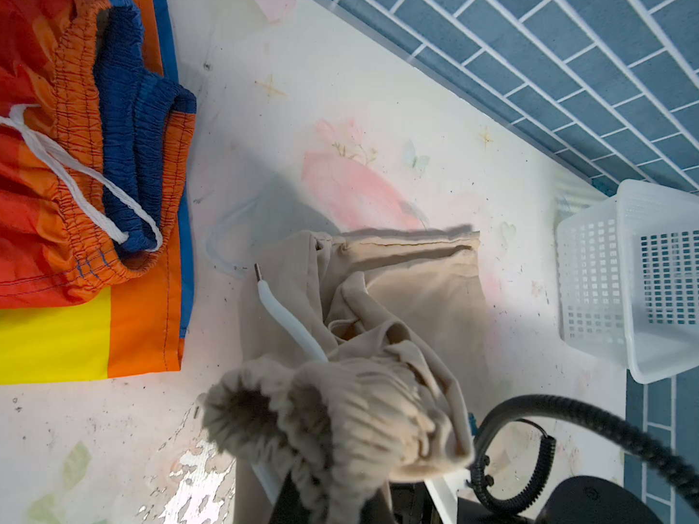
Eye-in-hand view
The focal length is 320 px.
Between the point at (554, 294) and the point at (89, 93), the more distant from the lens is the point at (554, 294).
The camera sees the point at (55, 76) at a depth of 20 cm.
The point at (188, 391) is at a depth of 27 cm.
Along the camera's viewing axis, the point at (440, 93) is 47 cm out.
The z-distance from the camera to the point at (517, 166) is 55 cm.
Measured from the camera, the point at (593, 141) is 60 cm away.
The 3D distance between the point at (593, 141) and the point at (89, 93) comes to 72 cm.
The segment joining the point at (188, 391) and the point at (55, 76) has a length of 23 cm.
